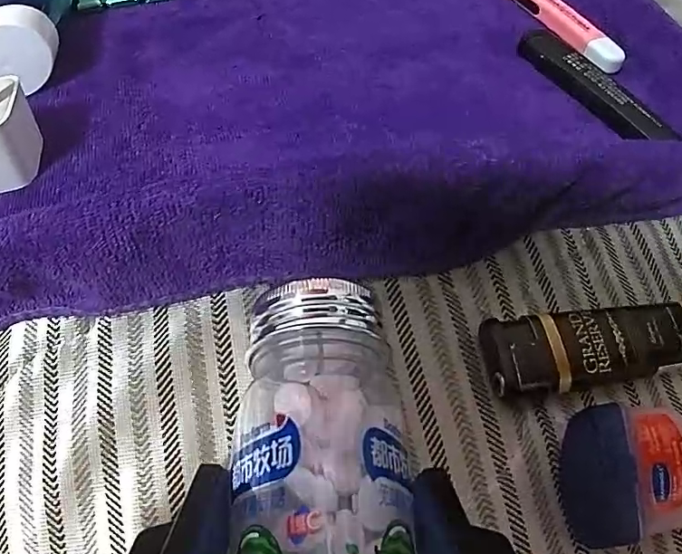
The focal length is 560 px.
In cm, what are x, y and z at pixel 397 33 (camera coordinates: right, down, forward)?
(2.4, -10.1, 21.5)

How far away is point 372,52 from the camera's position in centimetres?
20.5

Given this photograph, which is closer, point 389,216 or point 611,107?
point 389,216

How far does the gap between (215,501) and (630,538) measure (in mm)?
95

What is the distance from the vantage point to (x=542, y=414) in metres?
0.138

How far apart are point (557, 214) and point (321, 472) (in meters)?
0.106

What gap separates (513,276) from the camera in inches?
6.30

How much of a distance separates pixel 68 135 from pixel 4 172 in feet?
0.094

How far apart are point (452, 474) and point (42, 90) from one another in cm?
19.2

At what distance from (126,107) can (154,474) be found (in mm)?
125

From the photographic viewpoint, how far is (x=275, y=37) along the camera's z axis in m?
0.205

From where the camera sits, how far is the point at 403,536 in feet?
0.302

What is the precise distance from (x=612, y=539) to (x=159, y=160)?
16.6 cm

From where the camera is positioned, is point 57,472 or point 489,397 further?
point 489,397

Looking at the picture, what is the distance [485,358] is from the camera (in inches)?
5.56

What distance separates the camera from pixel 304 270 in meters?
0.143

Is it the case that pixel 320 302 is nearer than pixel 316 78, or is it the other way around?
pixel 320 302

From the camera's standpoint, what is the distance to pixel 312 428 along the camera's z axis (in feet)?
0.323

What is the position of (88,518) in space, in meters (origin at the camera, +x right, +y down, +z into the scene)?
(-0.060, 0.056, 0.112)

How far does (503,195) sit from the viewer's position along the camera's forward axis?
0.455 ft

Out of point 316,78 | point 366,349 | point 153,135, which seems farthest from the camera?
point 316,78

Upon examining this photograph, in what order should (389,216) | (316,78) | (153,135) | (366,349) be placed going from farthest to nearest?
(316,78)
(153,135)
(389,216)
(366,349)

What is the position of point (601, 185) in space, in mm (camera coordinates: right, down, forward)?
(75, -28, 147)
